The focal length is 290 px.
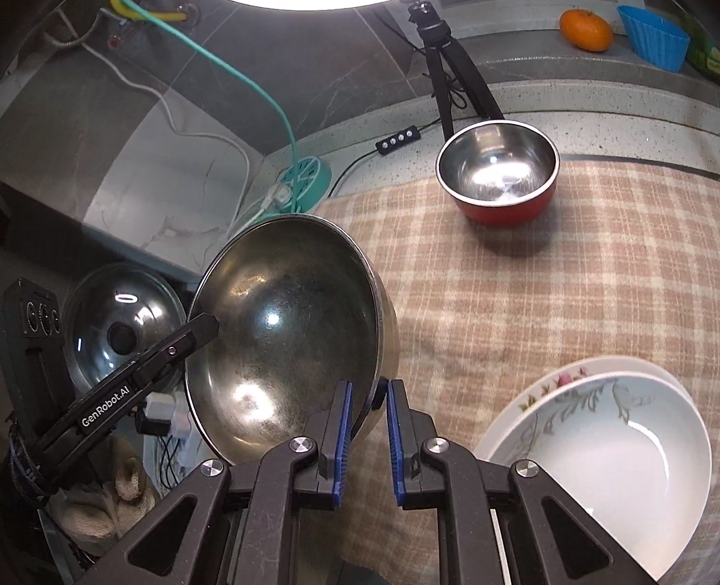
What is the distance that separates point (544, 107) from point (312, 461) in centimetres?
45.3

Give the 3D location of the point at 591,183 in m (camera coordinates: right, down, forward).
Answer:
(0.219, -0.110, 0.202)

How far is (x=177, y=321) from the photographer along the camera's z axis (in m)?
0.533

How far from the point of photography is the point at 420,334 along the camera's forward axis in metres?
0.249

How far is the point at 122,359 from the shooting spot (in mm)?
415

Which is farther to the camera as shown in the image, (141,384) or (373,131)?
(373,131)

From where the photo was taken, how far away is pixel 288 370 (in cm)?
18.0

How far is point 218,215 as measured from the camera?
1.614 ft

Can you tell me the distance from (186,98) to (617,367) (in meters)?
0.702

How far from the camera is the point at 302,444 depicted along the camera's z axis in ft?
0.249

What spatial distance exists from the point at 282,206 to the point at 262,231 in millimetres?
306

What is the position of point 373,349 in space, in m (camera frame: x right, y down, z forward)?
(0.007, 0.031, 0.156)

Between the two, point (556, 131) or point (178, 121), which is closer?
point (556, 131)

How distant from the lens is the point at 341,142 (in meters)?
0.474

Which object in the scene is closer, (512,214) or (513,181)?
(512,214)

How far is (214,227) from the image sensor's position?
0.485 m

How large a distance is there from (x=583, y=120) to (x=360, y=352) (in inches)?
15.98

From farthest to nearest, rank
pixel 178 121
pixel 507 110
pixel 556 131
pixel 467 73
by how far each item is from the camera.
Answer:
pixel 178 121, pixel 507 110, pixel 556 131, pixel 467 73

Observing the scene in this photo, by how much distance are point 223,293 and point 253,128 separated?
451 mm

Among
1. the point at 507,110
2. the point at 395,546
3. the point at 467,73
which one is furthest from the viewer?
the point at 507,110

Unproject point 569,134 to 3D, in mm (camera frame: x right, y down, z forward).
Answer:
(259, -206, 258)

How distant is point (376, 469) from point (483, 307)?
17.1cm

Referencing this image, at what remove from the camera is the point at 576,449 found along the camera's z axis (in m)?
0.132
